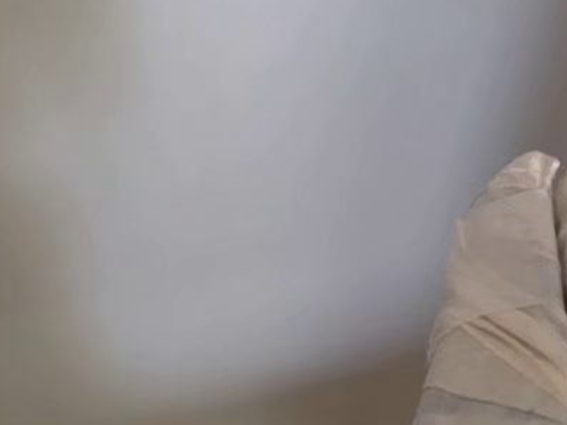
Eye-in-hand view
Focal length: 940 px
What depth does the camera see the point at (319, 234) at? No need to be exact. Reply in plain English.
Roughly 418 millimetres.
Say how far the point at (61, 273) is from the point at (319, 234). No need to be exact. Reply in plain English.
My estimate is 106 millimetres.
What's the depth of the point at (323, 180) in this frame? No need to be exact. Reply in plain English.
It's about 398 millimetres away.
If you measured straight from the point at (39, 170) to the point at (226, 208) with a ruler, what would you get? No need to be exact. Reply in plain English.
Roughly 74 millimetres in a straight line.
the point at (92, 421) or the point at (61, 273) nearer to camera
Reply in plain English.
The nearer one is the point at (61, 273).
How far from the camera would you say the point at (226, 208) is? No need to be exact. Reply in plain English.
393 millimetres from the camera.
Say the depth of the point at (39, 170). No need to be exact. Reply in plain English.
It's roughly 355 millimetres from the lens.
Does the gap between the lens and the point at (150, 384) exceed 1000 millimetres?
Nope.
